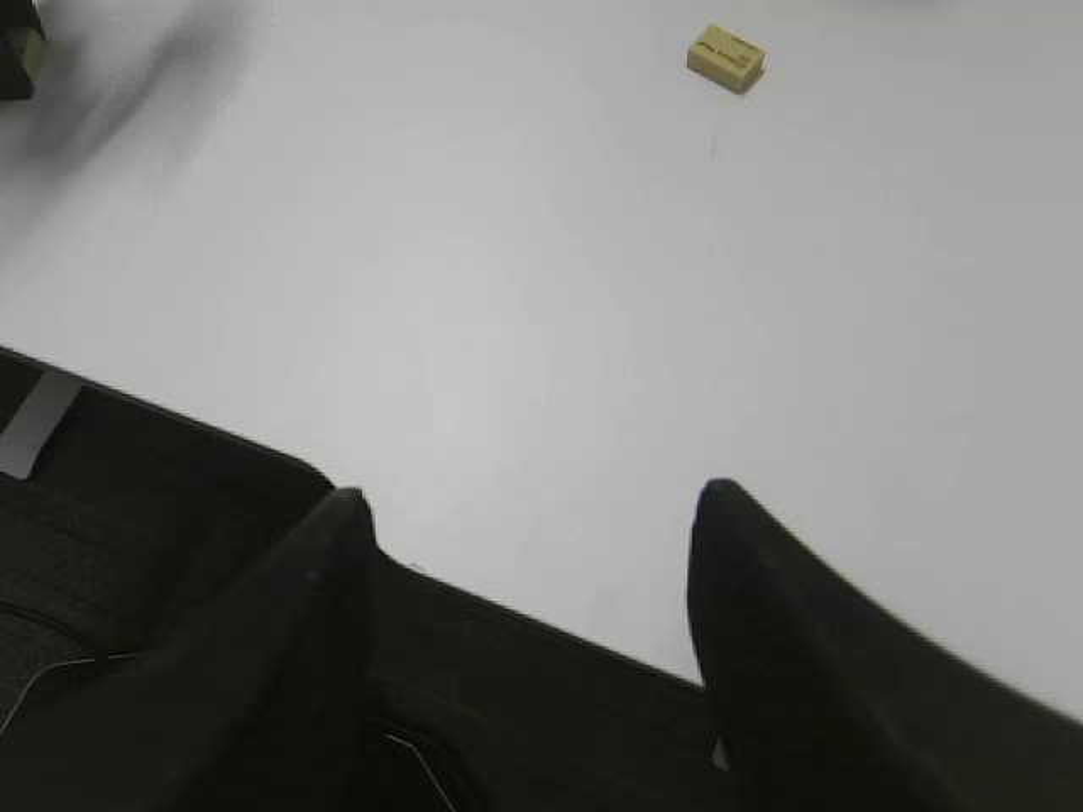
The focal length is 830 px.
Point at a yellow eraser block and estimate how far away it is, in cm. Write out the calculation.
Location: (720, 54)
Opposite edges: (695, 42), (759, 76)
Size in the image = √((759 − 695)² + (76 − 42)²) = 72 px
Physical size ≈ 3.5 cm
Depth = focal length × physical size / size in the image = 830 × 3.5 / 72 = 40.3 cm
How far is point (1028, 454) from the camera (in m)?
0.322
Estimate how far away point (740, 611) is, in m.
0.098
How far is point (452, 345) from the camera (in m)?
0.350
